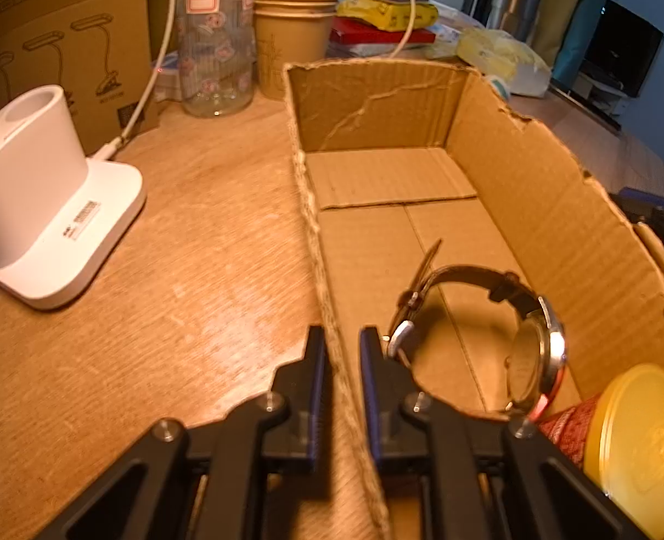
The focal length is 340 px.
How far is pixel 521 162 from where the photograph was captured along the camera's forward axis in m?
0.156

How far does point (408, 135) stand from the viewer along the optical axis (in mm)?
215

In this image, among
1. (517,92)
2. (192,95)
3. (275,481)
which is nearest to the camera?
(275,481)

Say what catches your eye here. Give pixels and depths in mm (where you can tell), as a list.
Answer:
- wristwatch (495, 333): 144 mm
- yellow lid (642, 443)
- glass jar (214, 52)

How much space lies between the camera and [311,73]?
6.68 inches

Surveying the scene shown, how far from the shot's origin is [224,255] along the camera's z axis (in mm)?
159

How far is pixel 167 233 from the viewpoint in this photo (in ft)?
0.534

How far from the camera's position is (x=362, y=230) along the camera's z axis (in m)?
0.176

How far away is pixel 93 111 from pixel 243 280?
0.177 m

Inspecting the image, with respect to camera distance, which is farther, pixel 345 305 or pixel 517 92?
pixel 517 92

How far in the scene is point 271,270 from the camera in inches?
6.16

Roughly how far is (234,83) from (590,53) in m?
1.925

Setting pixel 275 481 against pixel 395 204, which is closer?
pixel 275 481

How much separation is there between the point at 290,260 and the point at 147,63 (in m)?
0.184

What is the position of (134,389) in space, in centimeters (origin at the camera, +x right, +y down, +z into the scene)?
(-8.0, 4.9, 11.3)

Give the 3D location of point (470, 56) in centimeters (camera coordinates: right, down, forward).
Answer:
(19.6, -29.9, 37.6)

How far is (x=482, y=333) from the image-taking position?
14.4 cm

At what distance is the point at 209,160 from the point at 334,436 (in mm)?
181
